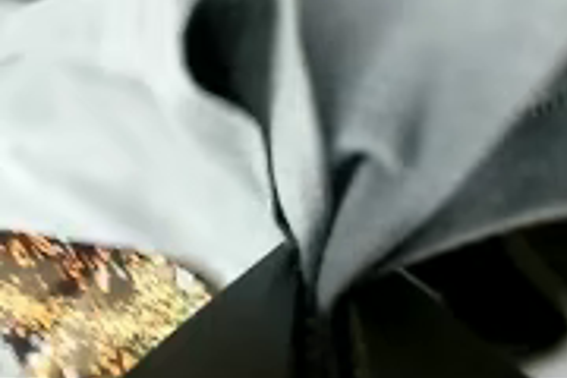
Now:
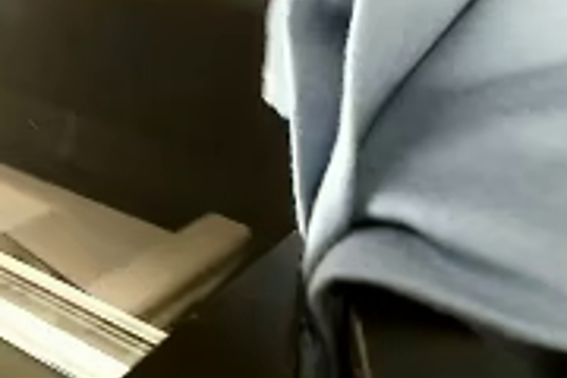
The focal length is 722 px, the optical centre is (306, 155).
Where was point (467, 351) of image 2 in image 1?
on the gripper
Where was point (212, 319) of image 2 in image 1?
on the gripper
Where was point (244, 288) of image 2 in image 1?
on the gripper
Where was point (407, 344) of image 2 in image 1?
on the gripper
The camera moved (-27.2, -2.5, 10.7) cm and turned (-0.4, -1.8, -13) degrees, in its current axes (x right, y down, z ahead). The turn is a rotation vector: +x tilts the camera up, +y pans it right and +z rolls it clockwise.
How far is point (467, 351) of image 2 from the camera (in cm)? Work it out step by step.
Same point in image 1: it moves with the camera, so can't triangulate
Depth: about 10.5 cm
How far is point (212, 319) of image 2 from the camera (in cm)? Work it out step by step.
Same point in image 1: it moves with the camera, so can't triangulate
Depth: about 11.6 cm
